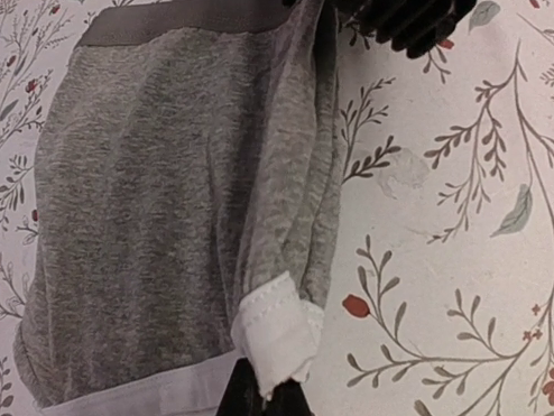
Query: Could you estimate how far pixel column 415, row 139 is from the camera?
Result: 158 mm
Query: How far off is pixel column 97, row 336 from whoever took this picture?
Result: 151 mm
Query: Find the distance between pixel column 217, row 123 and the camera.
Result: 165 mm
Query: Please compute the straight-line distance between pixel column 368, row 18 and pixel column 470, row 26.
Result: 125 mm
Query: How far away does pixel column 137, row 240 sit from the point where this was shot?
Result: 159 mm
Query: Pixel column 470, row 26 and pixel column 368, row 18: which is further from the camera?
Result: pixel column 470, row 26
